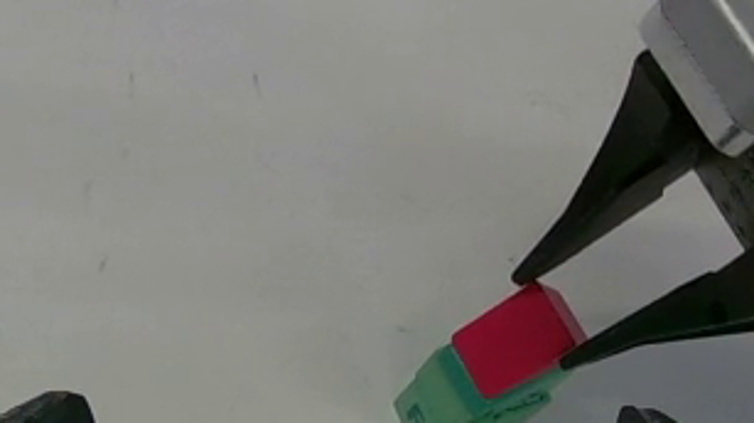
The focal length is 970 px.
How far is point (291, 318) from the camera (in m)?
0.450
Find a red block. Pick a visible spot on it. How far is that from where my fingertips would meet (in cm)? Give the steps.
Where the fingertips would meet: at (346, 422), depth ≈ 14.9 cm
Red block: at (529, 330), depth ≈ 37.0 cm
Ahead = object depth - fingertip depth = 37.0 - 14.9 = 22.1 cm
Right of the fingertips ≈ 6.1 cm
Down from the fingertips ≈ -1.0 cm
Distance = sqrt(ahead^2 + right^2 + down^2) = sqrt(22.1^2 + 6.1^2 + (-1.0)^2) = 22.9 cm
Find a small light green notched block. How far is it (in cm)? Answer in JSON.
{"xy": [443, 414], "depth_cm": 40.7}
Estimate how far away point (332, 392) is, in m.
0.441
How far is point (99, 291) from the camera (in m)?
0.426
